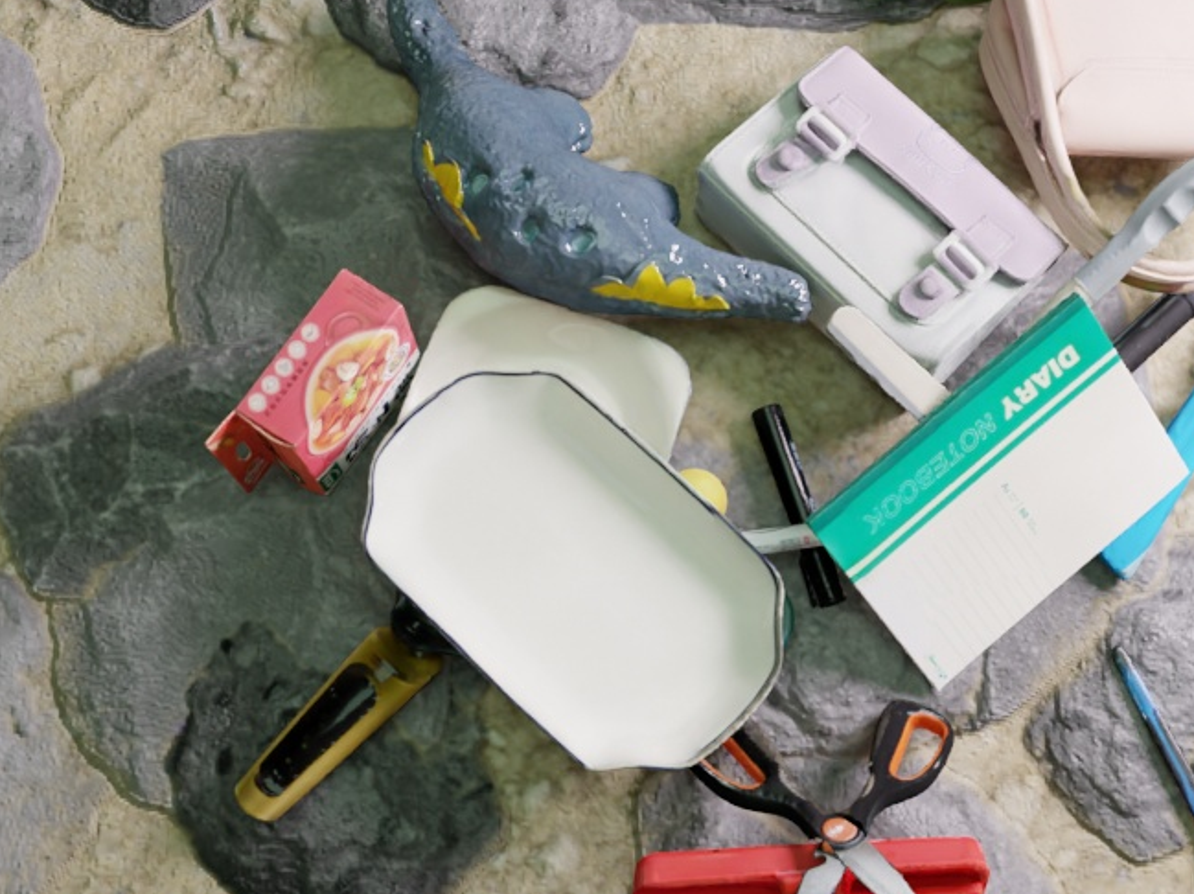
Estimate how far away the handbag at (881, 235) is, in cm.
106.0
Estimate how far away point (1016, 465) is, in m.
1.00
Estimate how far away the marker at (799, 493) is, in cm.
104.5
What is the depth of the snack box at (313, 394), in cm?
98.7
